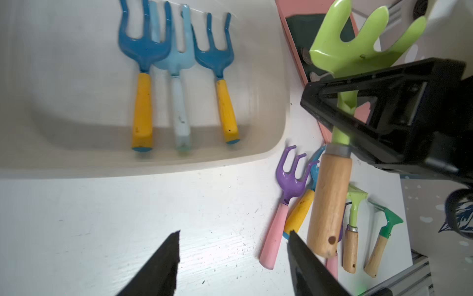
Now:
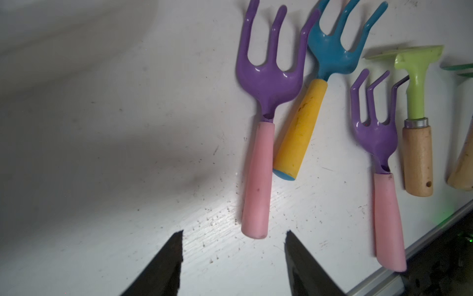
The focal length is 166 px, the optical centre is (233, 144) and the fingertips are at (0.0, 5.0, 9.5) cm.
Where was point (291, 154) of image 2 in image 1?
[293, 226]
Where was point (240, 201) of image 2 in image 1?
[260, 244]
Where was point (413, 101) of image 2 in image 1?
[352, 216]
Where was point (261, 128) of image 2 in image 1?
[281, 206]
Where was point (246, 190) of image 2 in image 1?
[267, 239]
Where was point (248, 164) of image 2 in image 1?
[271, 224]
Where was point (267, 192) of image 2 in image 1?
[278, 243]
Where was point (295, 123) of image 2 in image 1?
[297, 210]
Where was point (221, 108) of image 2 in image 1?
[264, 188]
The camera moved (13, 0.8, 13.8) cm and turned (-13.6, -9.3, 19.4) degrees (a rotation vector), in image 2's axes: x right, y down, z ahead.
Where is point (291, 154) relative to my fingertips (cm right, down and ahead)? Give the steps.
Same point in image 1: (293, 226)
Lens distortion: small
Without the rotation = (293, 226) rotated by (13.6, 9.3, -19.4) degrees = (338, 158)
Disparity in x = 338 − 291 = 47 px
Pixels from centre = 338 − 233 = 105 px
Depth = (focal length × move right − pixels from centre × move ahead) ÷ disparity = (166 × 13 − 105 × 13.8) ÷ 47 = (2158 − 1449) ÷ 47 = 709 ÷ 47 = 15.1 cm
Right of the camera = (x − centre x) × depth ÷ focal length = (291 − 233) × 15.1 ÷ 166 = 5.3 cm
Down from the camera = (y − centre y) × depth ÷ focal length = (154 − 144) × 15.1 ÷ 166 = 0.9 cm
Offset = (right, down, depth) − fingertips = (5.3, 0.9, 15.1) − (0.0, 5.0, 9.5) = (5.3, -4.1, 5.6) cm
Between the fingers? no
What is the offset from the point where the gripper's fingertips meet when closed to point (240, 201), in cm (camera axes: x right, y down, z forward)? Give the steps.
Same point in image 1: (260, 244)
Lens distortion: small
Without the rotation = (260, 244) rotated by (13.6, 9.3, -19.4) degrees = (309, 183)
Disparity in x = 309 − 240 = 69 px
Pixels from centre = 309 − 233 = 76 px
Depth = (focal length × move right − pixels from centre × move ahead) ÷ disparity = (166 × 13 − 76 × 13.8) ÷ 69 = (2158 − 1048.8) ÷ 69 = 1109.2 ÷ 69 = 16.1 cm
Right of the camera ≈ 0.7 cm
Down from the camera ≈ 5.2 cm
Offset = (right, down, depth) − fingertips = (0.7, 5.2, 16.1) − (0.0, 5.0, 9.5) = (0.7, 0.2, 6.6) cm
Between the fingers? no
